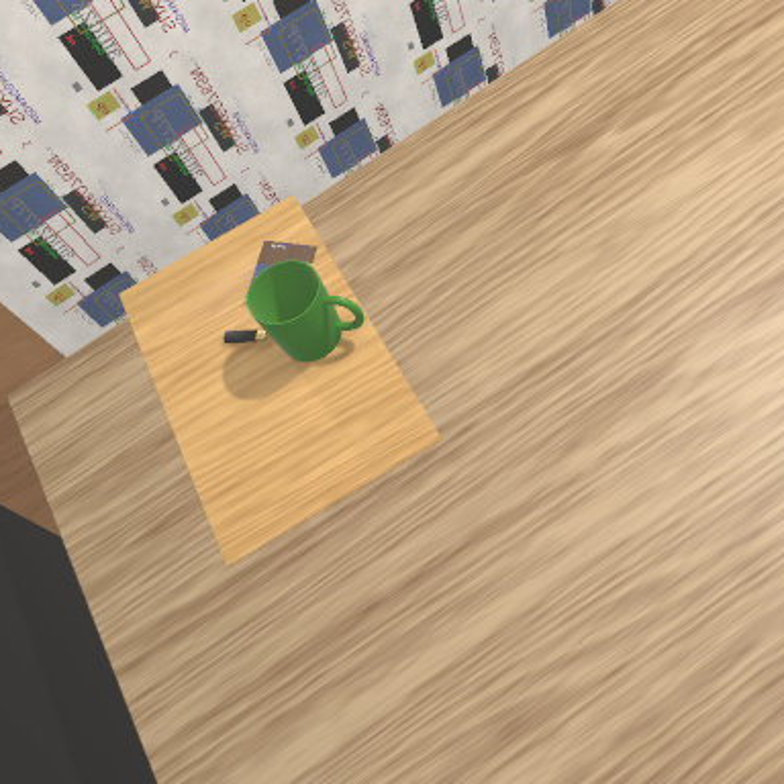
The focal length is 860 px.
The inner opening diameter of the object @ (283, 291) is 3in.
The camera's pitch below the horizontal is 57 degrees.
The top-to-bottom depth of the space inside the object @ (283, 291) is 3in.
